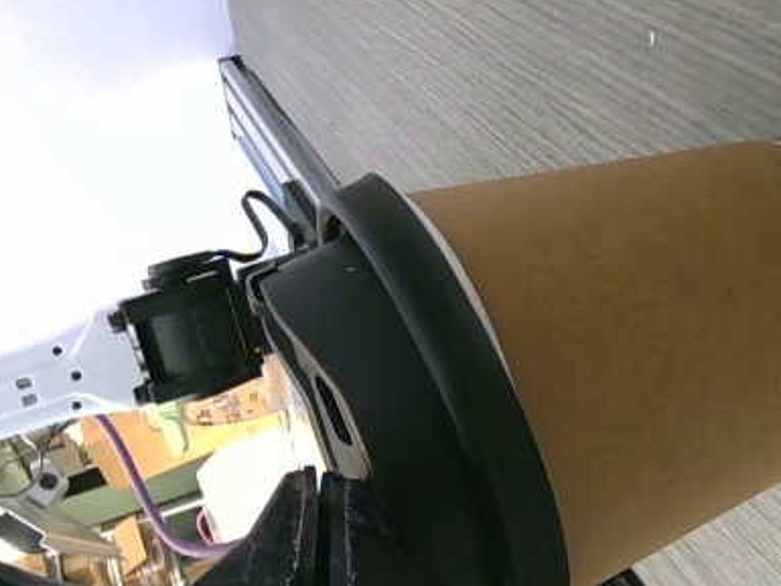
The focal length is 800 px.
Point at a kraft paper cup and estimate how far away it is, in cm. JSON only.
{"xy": [704, 317], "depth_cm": 12.0}
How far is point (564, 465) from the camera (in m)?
0.11
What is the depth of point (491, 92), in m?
0.27
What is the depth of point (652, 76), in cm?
19.2
